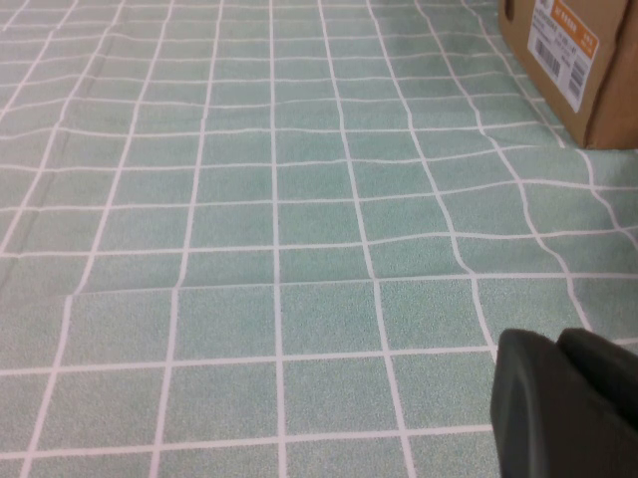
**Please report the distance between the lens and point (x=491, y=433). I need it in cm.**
23.8 centimetres

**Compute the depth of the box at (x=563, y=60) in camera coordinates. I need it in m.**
0.416 metres

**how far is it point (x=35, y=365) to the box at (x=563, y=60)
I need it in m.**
0.375 metres

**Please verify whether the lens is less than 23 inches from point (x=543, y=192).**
Yes

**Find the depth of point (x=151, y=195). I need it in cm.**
35.6 centimetres

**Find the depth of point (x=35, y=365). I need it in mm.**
263 millimetres

